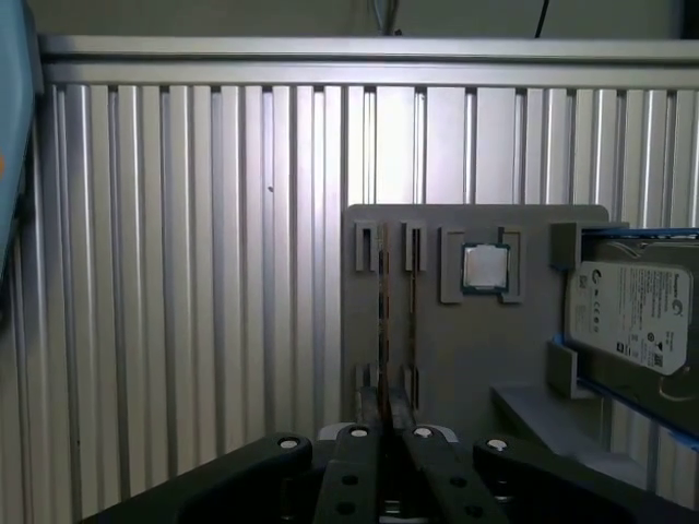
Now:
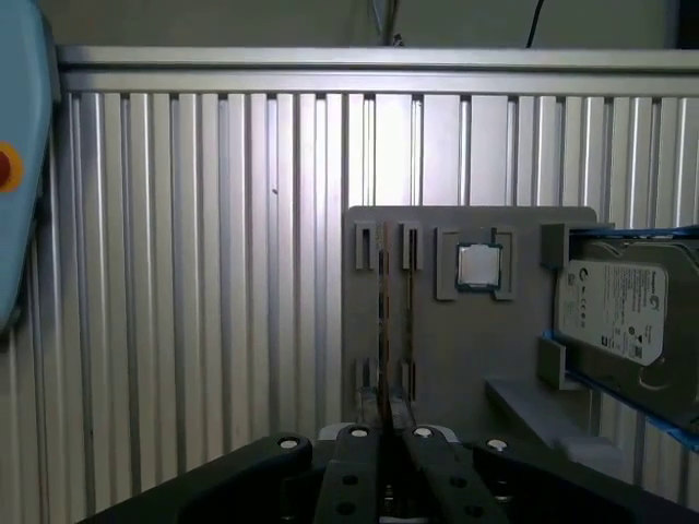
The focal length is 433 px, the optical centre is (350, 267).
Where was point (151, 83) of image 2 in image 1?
[140, 75]
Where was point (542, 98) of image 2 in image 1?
[551, 91]
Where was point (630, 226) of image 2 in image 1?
[644, 226]
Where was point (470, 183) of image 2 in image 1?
[475, 181]
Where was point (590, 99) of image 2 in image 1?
[601, 92]
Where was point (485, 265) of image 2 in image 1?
[492, 267]
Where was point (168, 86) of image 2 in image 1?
[158, 78]
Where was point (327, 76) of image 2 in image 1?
[325, 68]
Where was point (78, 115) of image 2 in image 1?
[63, 107]
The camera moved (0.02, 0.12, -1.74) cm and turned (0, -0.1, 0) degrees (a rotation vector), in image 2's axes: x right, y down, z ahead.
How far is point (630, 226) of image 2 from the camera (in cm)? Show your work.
In image 1: (644, 226)
Lens distortion: small
Corrected for the turn = (644, 226) rotated by (0, 0.1, 0) degrees = (645, 226)
Shift in x = 645 - 630 = 15 px
Pixels from centre = 645 - 350 = 295 px
Depth = (focal length × move right - pixels from centre × move ahead) / shift = (433 × 0.02 - 295 × (-1.74)) / 15 = (8.66 - (-513.3)) / 15 = 521.96 / 15 = 34.8 cm
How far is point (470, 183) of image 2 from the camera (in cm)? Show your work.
In image 1: (475, 181)
Lens distortion: small
Corrected for the turn = (475, 181) rotated by (0, 0.1, 0) degrees = (476, 181)
Shift in x = 476 - 470 = 6 px, too small to triangulate
Depth by eye ≈ 35.3 cm
